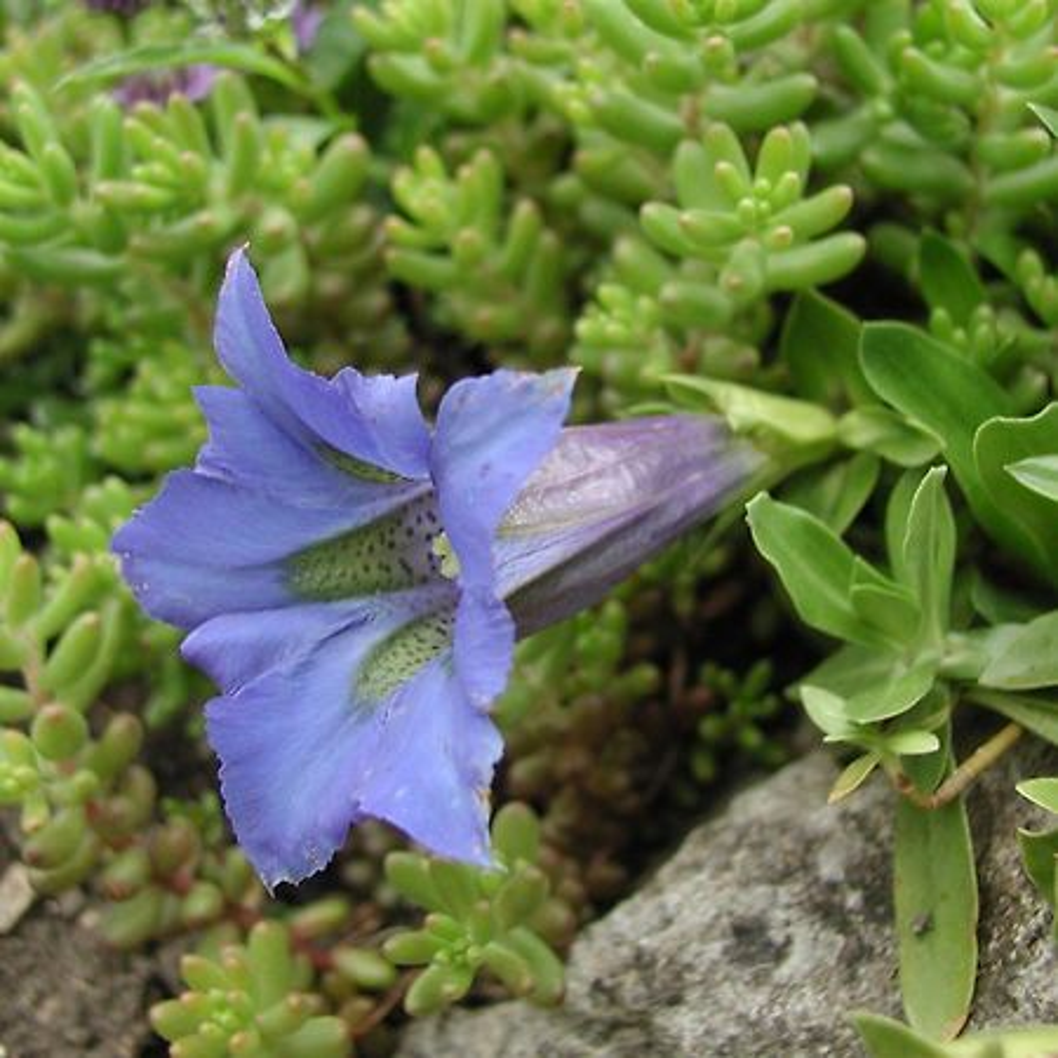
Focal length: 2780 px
estimated width of the gentian flower at (391, 577) = 4.6cm
the pointed leaf at (948, 417) depth = 23.5cm
distance from camera to the rosette of leaves at (715, 262) = 24.8cm
line length the veined petal at (483, 497) to the green leaf at (184, 57) = 8.2cm
the veined petal at (483, 497) measured length = 2.4cm
